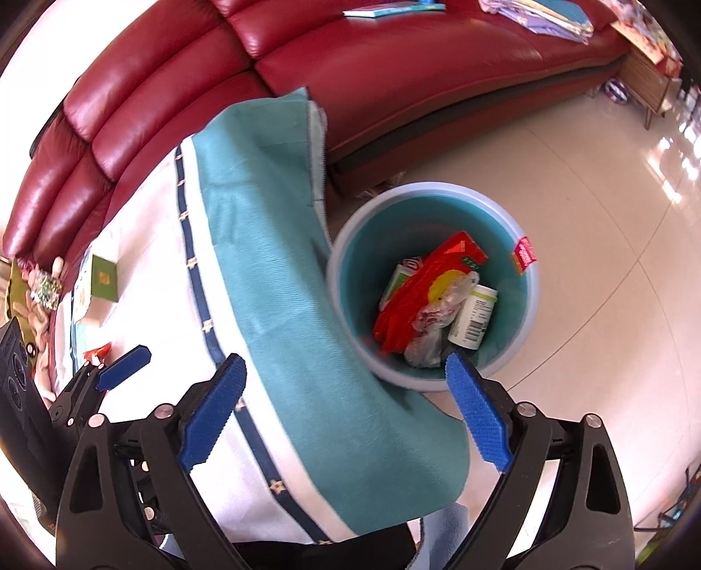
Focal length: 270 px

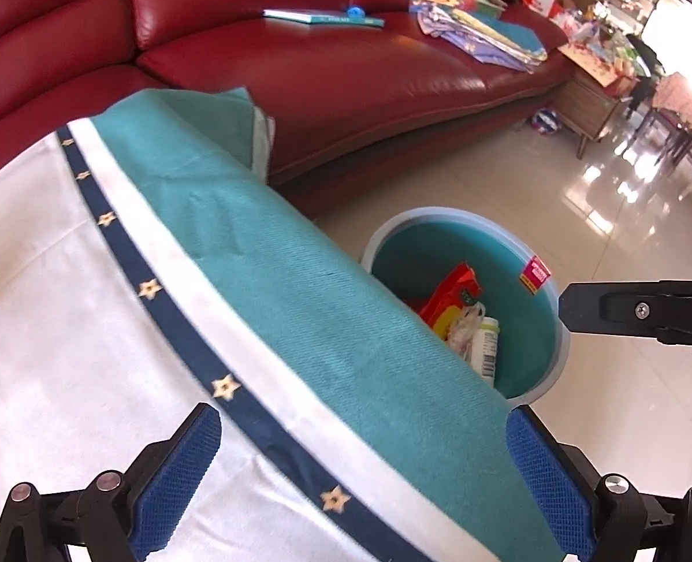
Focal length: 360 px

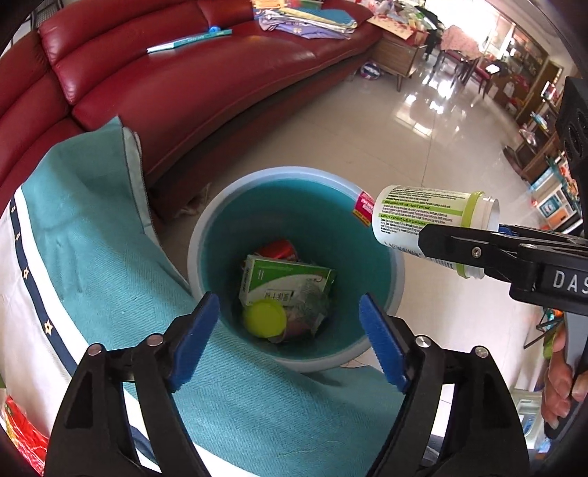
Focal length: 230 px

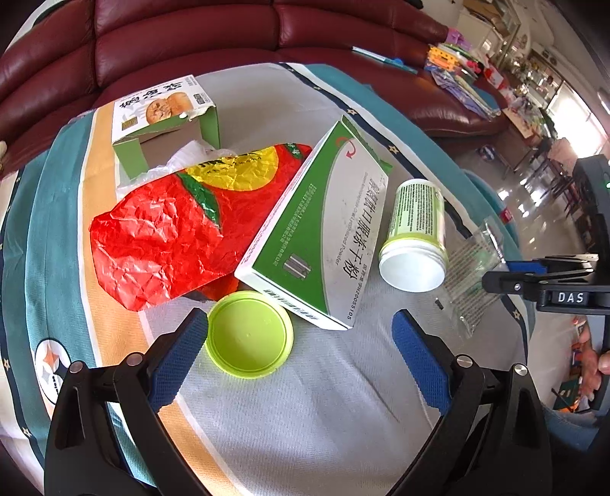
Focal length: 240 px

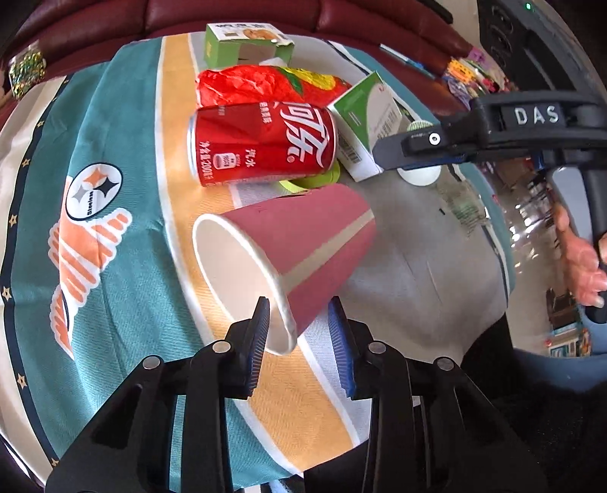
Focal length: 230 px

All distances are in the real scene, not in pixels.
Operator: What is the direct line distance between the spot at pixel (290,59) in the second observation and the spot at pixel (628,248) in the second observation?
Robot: 1.508 metres
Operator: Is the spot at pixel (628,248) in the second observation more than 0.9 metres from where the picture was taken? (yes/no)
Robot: yes
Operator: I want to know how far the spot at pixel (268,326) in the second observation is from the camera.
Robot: 0.219 metres
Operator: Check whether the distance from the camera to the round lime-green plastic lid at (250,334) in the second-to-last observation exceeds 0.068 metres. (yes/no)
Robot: yes
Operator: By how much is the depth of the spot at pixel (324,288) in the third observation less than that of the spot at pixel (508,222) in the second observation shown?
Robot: 0.700 metres
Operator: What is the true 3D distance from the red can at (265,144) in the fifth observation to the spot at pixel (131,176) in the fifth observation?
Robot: 0.115 metres
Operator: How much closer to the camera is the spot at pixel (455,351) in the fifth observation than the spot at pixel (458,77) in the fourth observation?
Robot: 0.563 metres
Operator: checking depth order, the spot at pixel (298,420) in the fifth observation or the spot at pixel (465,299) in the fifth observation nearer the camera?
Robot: the spot at pixel (298,420) in the fifth observation
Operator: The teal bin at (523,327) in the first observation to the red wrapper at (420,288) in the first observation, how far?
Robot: 0.158 metres
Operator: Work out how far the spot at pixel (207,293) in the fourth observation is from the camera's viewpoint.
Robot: 0.146 metres
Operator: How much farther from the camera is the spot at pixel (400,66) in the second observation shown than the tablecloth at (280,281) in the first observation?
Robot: 0.430 metres
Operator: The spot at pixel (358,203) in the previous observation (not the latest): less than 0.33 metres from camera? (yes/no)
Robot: yes
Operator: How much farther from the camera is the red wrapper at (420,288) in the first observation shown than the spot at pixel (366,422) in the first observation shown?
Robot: 0.164 metres
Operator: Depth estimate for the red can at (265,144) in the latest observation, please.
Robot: 0.128 metres
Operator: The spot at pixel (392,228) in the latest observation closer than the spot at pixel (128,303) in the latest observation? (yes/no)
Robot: no
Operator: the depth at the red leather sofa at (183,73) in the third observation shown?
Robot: 0.412 metres
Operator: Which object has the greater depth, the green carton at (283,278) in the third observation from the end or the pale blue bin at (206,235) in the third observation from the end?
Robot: the green carton
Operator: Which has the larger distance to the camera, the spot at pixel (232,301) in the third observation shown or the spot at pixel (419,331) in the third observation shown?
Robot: the spot at pixel (419,331) in the third observation shown
